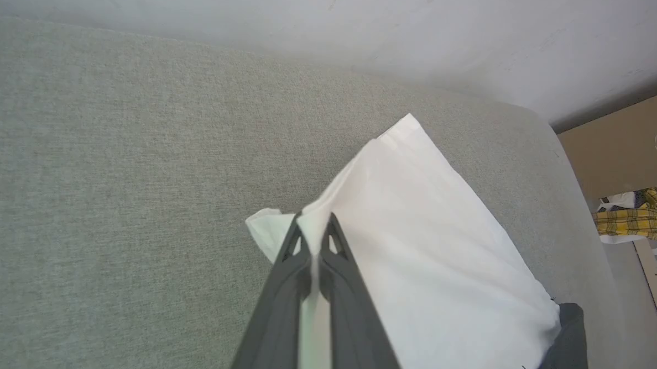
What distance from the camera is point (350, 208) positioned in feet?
0.732

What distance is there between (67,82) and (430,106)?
1.188 ft

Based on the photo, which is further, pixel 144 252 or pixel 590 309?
pixel 590 309

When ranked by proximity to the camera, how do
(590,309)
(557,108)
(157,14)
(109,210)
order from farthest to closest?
(557,108)
(590,309)
(157,14)
(109,210)

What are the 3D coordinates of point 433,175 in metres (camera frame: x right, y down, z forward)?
(0.111, -0.010, 0.290)

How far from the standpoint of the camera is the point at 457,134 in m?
0.356

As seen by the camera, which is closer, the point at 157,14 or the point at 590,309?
the point at 157,14

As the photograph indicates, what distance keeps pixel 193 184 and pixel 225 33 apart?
24.5cm

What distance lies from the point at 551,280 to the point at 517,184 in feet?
0.424

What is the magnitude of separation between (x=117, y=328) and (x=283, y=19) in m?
0.346

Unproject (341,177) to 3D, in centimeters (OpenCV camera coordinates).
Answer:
(1.1, -0.6, 23.3)

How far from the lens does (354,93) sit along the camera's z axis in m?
0.298

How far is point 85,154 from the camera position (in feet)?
0.530

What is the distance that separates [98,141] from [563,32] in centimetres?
68.5

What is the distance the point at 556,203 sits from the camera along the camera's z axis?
429mm

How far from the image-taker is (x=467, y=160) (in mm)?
341

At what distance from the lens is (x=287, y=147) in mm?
228

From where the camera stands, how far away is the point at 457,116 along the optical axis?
0.377 meters

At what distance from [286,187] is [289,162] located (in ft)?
0.076

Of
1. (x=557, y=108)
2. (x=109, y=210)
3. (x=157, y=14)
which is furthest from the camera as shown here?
(x=557, y=108)

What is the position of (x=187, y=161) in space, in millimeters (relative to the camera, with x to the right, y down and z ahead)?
(-99, -16, 188)

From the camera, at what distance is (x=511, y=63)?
20.88 inches

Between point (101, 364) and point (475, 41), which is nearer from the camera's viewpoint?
point (101, 364)
